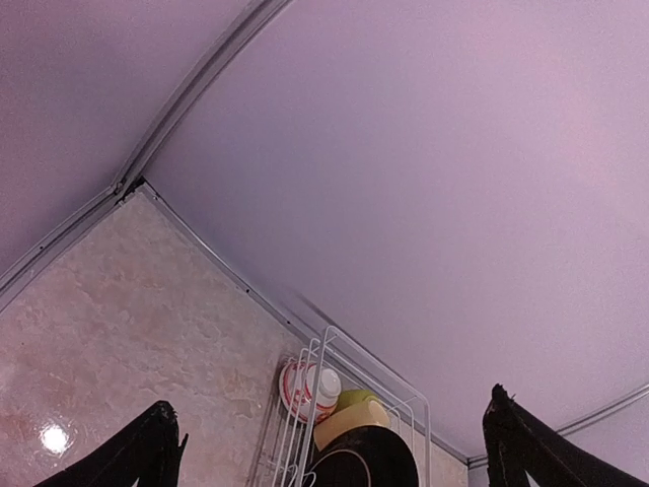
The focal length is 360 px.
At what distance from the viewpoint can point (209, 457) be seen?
394 millimetres

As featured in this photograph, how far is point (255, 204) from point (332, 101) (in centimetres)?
20.4

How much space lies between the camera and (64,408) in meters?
0.290

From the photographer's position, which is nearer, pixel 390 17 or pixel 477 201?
pixel 390 17

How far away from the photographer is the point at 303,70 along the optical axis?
43.5 cm

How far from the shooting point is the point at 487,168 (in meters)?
0.463

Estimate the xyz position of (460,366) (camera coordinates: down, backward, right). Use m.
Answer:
(0.255, -0.683, 0.282)

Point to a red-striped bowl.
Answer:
(307, 391)

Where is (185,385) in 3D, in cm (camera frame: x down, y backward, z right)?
(18.9, -43.1, -18.9)

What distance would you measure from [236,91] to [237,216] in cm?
20.3

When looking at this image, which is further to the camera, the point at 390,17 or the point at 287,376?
the point at 287,376

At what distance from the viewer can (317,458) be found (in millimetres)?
432

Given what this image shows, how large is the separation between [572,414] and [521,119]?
0.826 meters

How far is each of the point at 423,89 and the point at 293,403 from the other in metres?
0.482

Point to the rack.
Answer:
(327, 357)

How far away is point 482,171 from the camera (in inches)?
18.37

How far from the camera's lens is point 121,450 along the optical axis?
6.4 centimetres

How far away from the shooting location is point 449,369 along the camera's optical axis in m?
0.693
